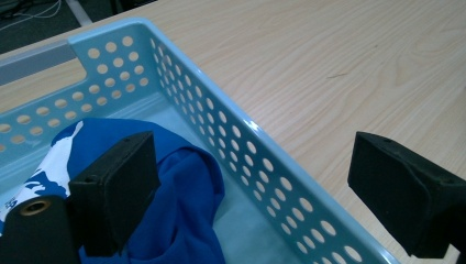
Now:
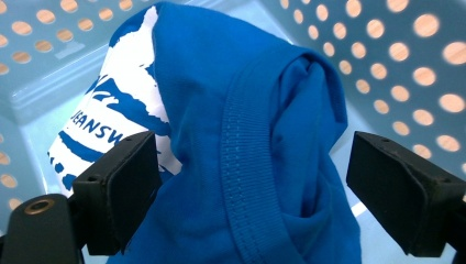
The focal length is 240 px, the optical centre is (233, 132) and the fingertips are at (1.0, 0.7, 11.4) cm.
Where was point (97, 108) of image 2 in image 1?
[27, 194]
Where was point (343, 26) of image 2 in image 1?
[222, 128]
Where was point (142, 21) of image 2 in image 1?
[74, 129]
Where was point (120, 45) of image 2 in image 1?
[55, 147]
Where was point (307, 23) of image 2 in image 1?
[206, 124]
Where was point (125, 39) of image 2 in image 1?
[60, 142]
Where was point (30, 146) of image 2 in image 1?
out of view
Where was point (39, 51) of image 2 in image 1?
out of view
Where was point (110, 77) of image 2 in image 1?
[42, 170]
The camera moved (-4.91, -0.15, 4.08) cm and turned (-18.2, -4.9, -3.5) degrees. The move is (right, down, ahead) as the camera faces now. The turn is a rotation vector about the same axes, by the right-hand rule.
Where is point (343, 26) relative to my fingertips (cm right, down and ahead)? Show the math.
Match in image 1: (222, 128)
Lens distortion: small
With the camera's turn undone = (222, 128) rotated by (18.2, 4.9, 3.5) degrees = (245, 49)
Shift in x = 245 − 343 = -98 px
Pixels from centre = 245 − 233 = 12 px
Depth = (focal length × move right − pixels from centre × move ahead) ÷ shift = (240 × (-4.91) − 12 × 4.08) ÷ (-98) = (-1178.4 − 48.96) ÷ (-98) = -1227.36 ÷ (-98) = 12.5 cm
Right of the camera = (x − centre x) × depth ÷ focal length = (343 − 233) × 12.5 ÷ 240 = 5.7 cm
Down from the camera = (y − centre y) × depth ÷ focal length = (26 − 132) × 12.5 ÷ 240 = -5.5 cm
Offset = (right, down, depth) − fingertips = (5.7, -5.5, 12.5) − (1.0, 0.7, 11.4) = (4.7, -6.2, 1.1) cm
Would the fingertips close on that exact spot? no
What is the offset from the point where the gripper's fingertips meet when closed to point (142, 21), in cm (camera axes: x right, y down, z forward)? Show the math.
Match in image 1: (74, 129)
Lens distortion: small
With the camera's turn undone = (74, 129) rotated by (18.2, 4.9, 3.5) degrees = (96, 43)
Shift in x = 96 − 142 = -46 px
Pixels from centre = 96 − 233 = -137 px
Depth = (focal length × move right − pixels from centre × move ahead) ÷ shift = (240 × (-4.91) − (-137) × 4.08) ÷ (-46) = (-1178.4 − (-558.96)) ÷ (-46) = -619.44 ÷ (-46) = 13.5 cm
Right of the camera = (x − centre x) × depth ÷ focal length = (142 − 233) × 13.5 ÷ 240 = -5.1 cm
Down from the camera = (y − centre y) × depth ÷ focal length = (21 − 132) × 13.5 ÷ 240 = -6.2 cm
Offset = (right, down, depth) − fingertips = (-5.1, -6.2, 13.5) − (1.0, 0.7, 11.4) = (-6.1, -6.9, 2.1) cm
Would the fingertips close on that exact spot? no
